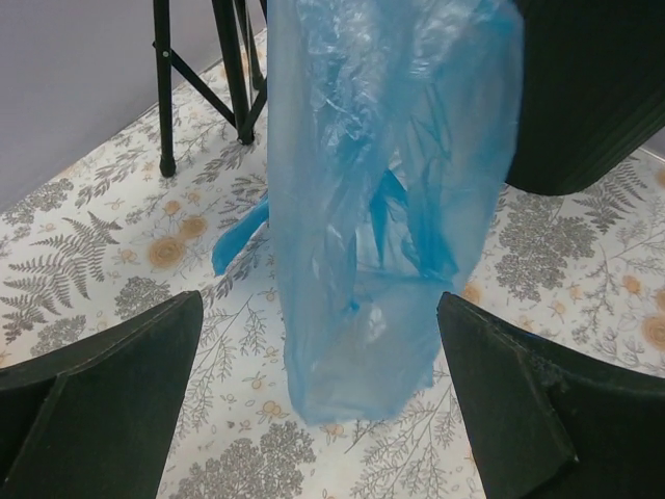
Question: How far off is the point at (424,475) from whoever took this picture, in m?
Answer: Close to 0.354 meters.

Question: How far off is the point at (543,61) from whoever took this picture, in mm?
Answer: That's 373 millimeters.

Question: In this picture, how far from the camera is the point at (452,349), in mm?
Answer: About 133 millimeters from the camera.

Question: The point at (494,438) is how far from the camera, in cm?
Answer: It's 10.1 centimeters away.

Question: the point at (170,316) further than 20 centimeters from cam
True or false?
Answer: false

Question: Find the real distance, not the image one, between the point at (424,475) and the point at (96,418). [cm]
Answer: About 34.5 centimeters, straight-line.

